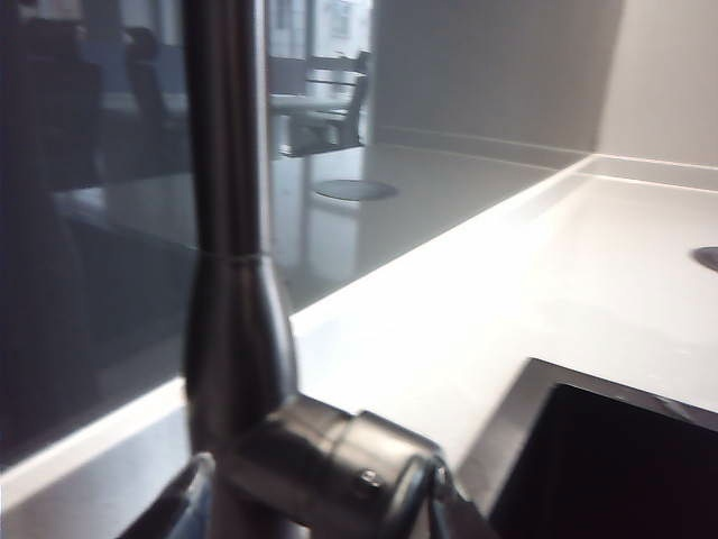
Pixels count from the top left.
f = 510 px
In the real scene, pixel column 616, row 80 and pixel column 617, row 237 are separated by 21.2 inches, point to point.
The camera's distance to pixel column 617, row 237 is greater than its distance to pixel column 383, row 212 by 12.8 inches.
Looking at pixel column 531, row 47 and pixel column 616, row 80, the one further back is pixel column 616, row 80.
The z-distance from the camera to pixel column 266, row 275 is 6.6 inches.
